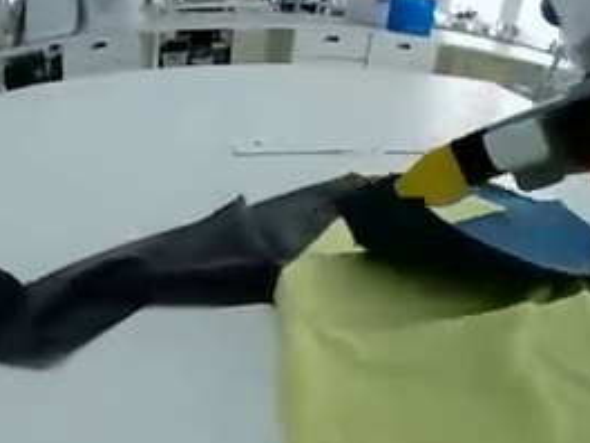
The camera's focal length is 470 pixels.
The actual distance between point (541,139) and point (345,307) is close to 0.16 meters.
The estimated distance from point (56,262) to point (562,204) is 0.51 meters.
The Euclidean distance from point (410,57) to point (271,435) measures 2.57 meters.
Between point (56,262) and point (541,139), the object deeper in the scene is point (56,262).
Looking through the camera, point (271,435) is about 0.21 meters away.
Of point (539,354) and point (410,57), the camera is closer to point (539,354).
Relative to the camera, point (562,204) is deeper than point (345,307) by 0.18 meters.
